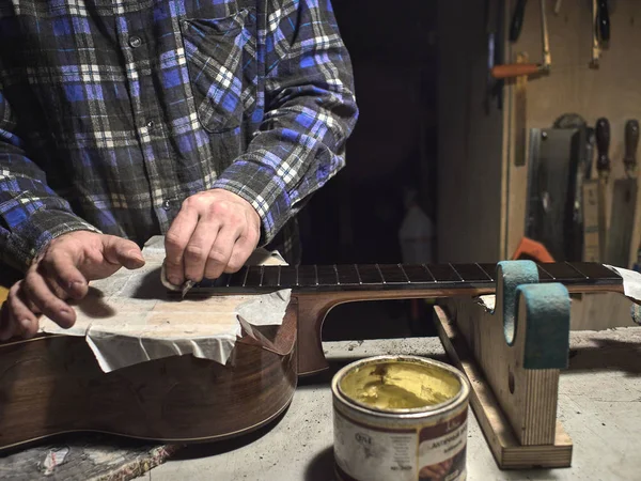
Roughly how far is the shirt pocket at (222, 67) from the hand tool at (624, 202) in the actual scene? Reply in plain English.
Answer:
approx 32.8 inches
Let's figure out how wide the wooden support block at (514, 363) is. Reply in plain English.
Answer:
Maybe 3.6 inches.
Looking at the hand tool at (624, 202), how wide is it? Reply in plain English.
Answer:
Roughly 1.6 inches.
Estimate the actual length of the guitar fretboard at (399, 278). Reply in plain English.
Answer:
Looks like 17.5 inches.
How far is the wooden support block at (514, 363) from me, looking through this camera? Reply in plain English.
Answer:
Roughly 31.3 inches from the viewpoint.
